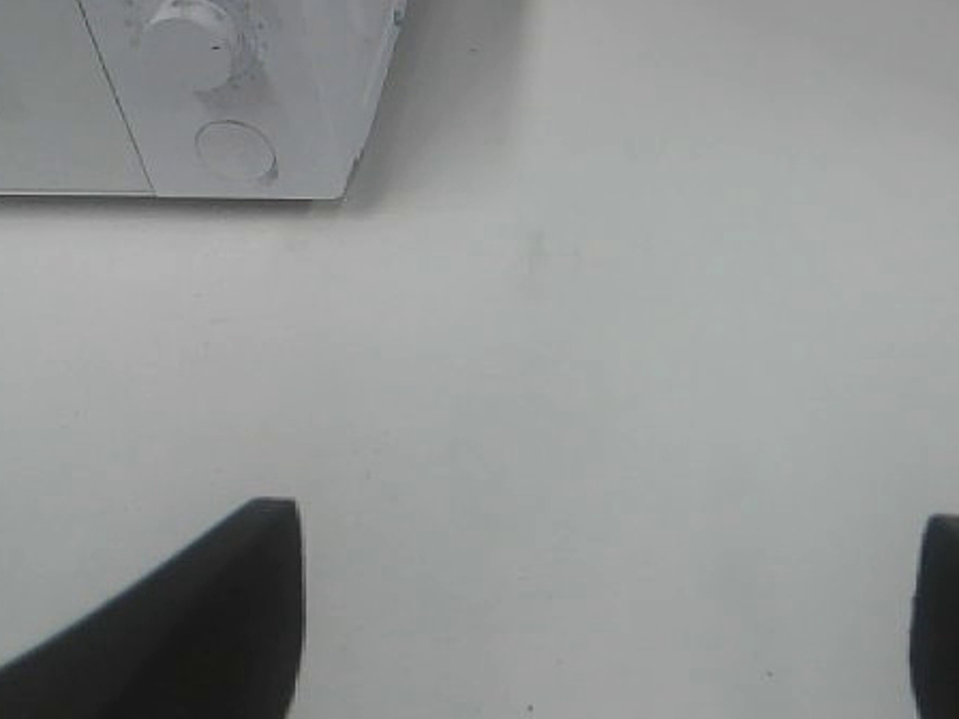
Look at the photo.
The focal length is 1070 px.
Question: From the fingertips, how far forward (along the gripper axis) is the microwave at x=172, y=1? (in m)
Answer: 0.360

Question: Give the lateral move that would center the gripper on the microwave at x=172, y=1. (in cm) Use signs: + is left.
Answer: +17.6

